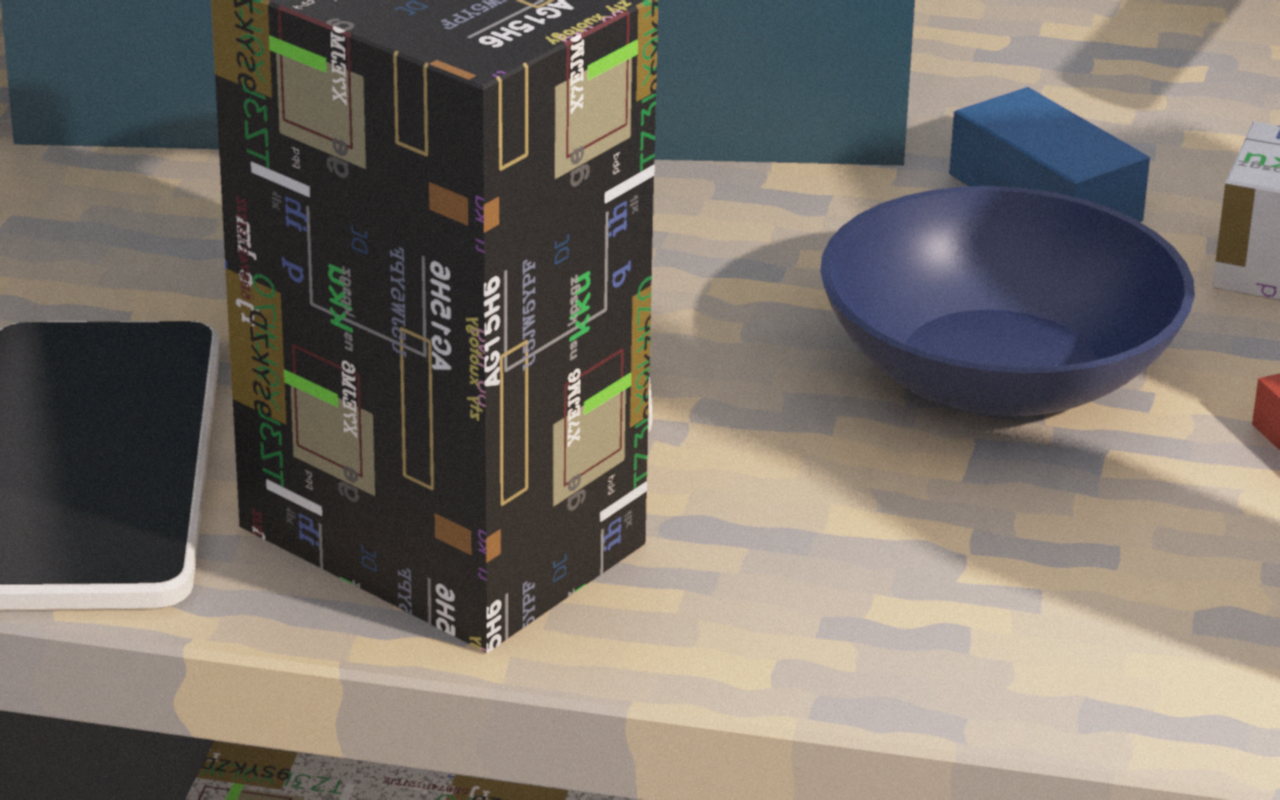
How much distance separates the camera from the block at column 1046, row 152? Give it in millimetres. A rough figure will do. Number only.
1098
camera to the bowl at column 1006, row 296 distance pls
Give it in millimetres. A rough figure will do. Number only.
1055
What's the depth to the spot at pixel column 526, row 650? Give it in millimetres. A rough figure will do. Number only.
905
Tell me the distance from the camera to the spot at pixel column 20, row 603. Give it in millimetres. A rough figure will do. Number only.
913
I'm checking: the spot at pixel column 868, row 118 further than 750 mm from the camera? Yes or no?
Yes
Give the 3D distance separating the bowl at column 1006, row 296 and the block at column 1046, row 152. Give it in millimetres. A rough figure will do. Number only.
67
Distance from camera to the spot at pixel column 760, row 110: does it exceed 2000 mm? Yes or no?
No
